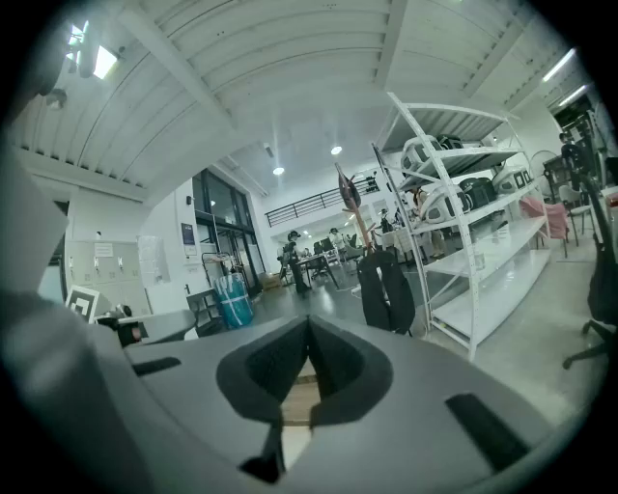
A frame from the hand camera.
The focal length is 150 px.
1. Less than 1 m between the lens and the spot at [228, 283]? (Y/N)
N
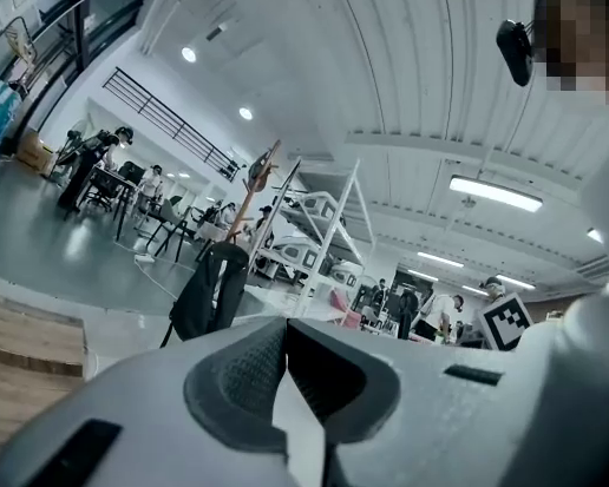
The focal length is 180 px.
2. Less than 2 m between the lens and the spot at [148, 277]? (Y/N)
Y
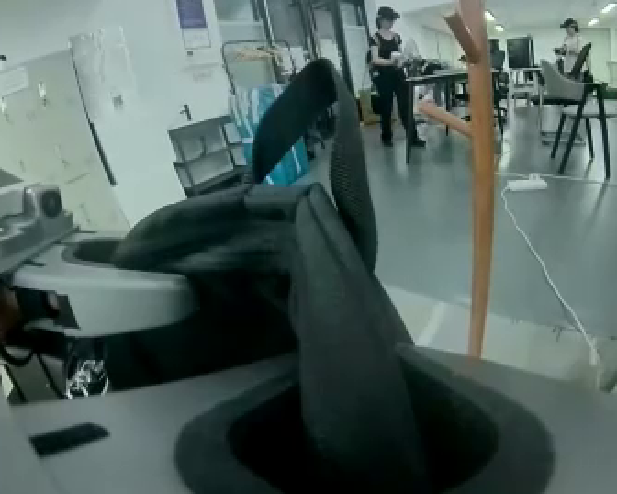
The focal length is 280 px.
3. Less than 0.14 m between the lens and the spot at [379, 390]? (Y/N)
Y
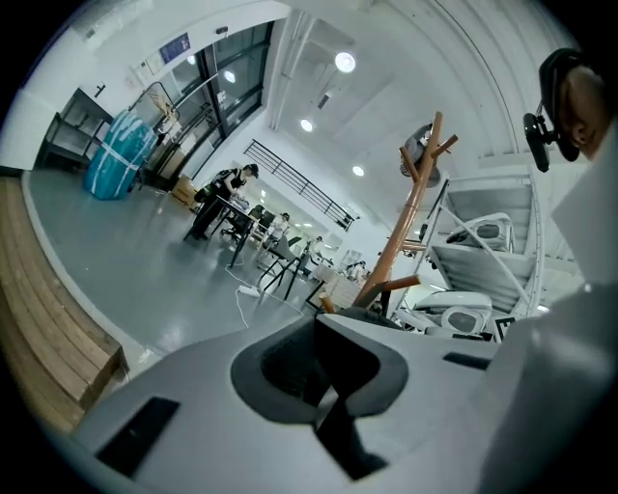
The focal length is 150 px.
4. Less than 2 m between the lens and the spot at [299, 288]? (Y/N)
N
